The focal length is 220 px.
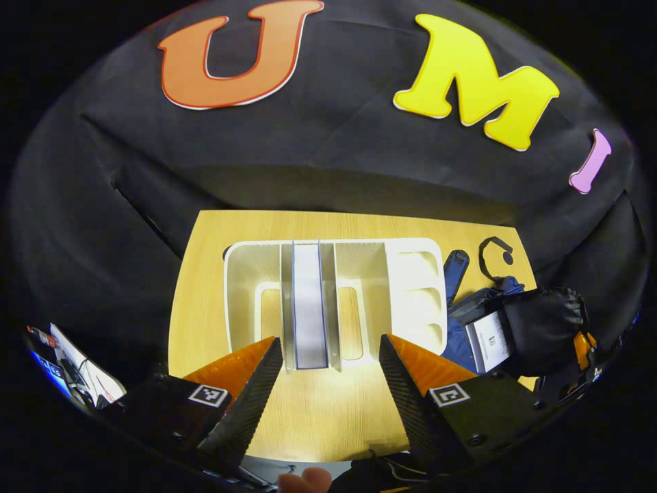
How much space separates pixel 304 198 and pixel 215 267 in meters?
0.289

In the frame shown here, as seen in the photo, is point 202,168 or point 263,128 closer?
point 263,128

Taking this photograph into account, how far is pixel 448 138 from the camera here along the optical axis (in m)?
0.319

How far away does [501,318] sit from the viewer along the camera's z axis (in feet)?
1.313

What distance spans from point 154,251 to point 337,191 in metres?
0.655

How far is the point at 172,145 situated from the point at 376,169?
17.32 inches

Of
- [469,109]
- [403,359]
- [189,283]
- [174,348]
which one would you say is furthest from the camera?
[189,283]

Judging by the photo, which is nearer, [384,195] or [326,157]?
[326,157]

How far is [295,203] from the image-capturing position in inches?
21.40

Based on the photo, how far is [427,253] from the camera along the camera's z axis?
13.35 inches

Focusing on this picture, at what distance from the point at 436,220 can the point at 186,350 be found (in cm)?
78.8

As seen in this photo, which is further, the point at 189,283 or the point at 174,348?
the point at 189,283

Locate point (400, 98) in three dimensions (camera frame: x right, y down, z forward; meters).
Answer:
(0.111, -0.268, 0.255)

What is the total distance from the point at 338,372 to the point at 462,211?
0.597 meters

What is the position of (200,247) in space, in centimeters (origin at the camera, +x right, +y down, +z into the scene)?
(-33.2, 0.2, 49.0)

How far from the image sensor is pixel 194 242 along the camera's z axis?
0.495 meters

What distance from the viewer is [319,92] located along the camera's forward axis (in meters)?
0.256

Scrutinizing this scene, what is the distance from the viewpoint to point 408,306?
1.033 feet

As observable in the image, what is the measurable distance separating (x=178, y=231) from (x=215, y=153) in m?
0.427

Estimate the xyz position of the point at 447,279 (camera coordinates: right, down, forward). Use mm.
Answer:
(310, 96, 501)

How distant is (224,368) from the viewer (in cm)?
8.8

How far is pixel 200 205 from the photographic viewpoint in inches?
21.02

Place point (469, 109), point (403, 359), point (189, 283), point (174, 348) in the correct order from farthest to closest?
point (189, 283)
point (174, 348)
point (469, 109)
point (403, 359)
